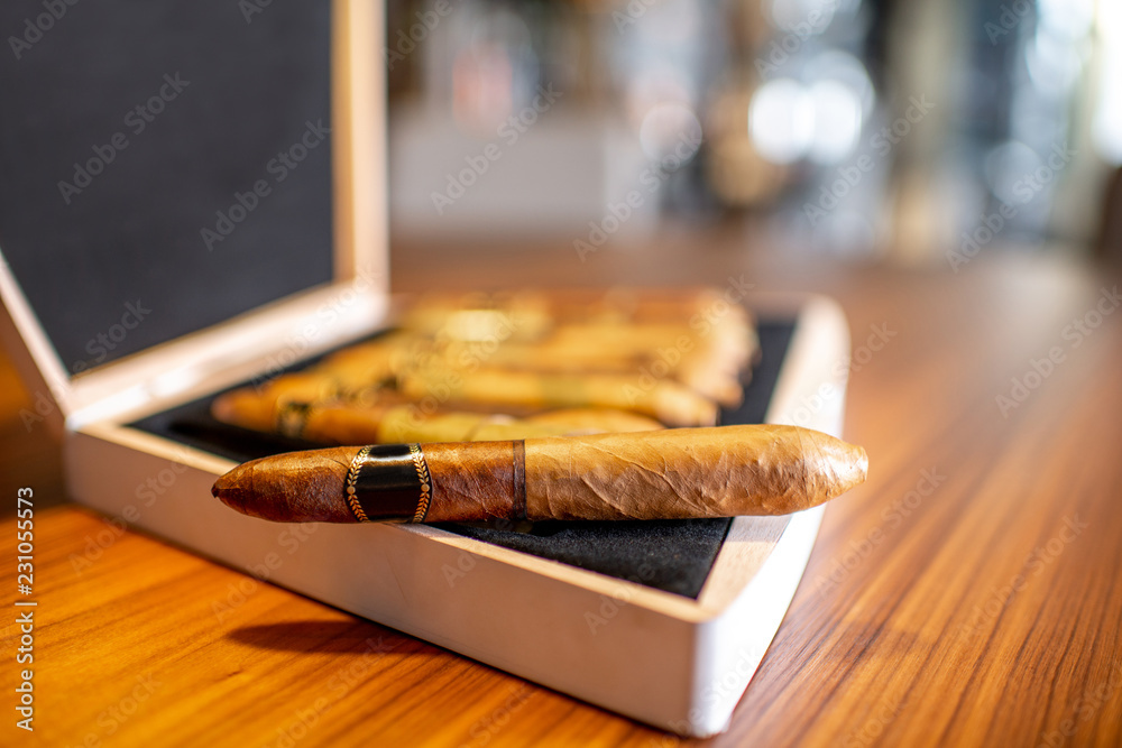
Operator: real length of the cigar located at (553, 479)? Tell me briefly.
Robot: Roughly 15.5 centimetres.
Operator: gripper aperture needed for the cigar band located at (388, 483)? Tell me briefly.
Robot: Best guess: 2.1 centimetres.
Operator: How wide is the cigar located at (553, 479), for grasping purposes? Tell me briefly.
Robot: Something like 1.8 centimetres.
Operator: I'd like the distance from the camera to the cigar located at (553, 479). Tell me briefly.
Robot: It's 24.2 centimetres away.
